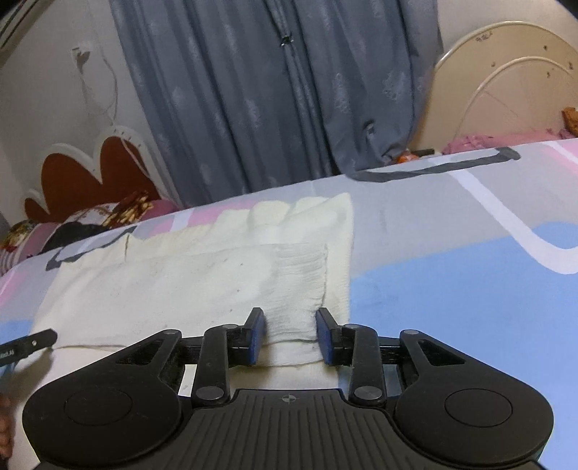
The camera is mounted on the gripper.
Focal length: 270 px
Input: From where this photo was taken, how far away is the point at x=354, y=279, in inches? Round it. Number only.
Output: 7
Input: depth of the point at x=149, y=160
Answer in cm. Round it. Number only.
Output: 110
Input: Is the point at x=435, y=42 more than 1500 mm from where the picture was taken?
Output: no
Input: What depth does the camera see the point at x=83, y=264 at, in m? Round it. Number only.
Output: 0.30
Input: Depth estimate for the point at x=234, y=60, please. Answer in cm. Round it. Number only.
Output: 83
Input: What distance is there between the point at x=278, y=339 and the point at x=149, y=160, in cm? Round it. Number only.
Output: 125
